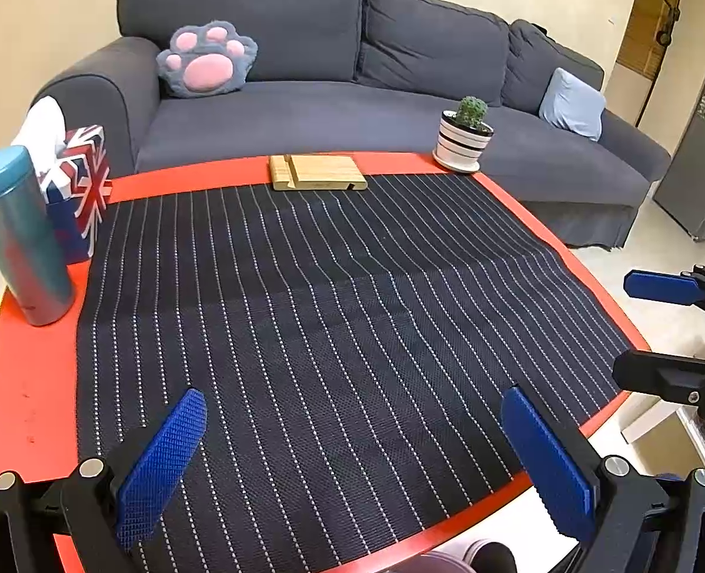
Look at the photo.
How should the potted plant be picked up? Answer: Gently by the pot, kept upright
checking depth order, the wooden stand at <318, 173> or the surface at <416, 385> nearer the camera? Answer: the surface at <416, 385>
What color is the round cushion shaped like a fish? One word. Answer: Paw-shaped
Determine whether the Union Jack tissue box at <77, 186> or the grey sofa at <351, 86> is closer to the camera. Answer: the Union Jack tissue box
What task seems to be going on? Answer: The gripper is over a mostly clear mat, but no specific task is evident yet.
Estimate how far from the lens the potted cactus at <465, 136> is. Answer in m. Answer: 0.540 m
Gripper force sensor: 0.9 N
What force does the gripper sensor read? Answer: The gripper force sensor reads 0.9 N.
